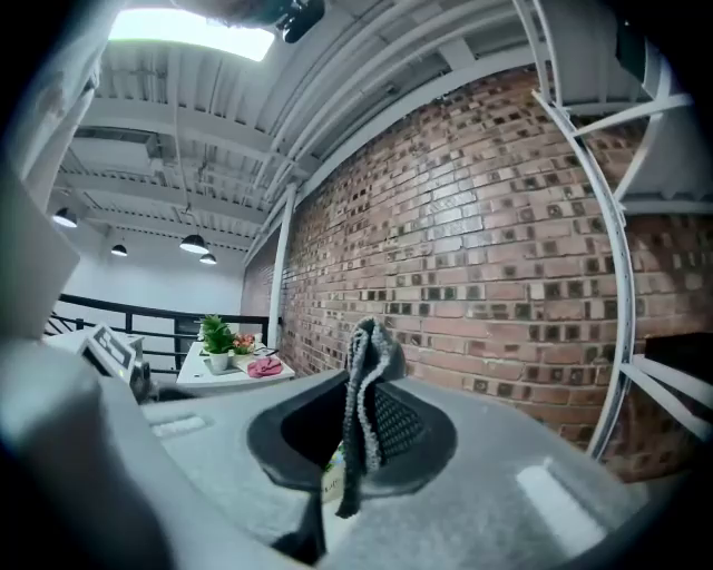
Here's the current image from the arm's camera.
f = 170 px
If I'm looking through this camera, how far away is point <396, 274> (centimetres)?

73.7 centimetres, roughly.

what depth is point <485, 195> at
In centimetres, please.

About 47.9 centimetres.

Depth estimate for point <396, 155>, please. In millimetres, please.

It's roughly 817 millimetres from the lens.

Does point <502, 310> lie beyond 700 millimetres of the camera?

nope

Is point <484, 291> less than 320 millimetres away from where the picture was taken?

nope

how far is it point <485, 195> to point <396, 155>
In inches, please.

About 23.5 inches, straight-line.

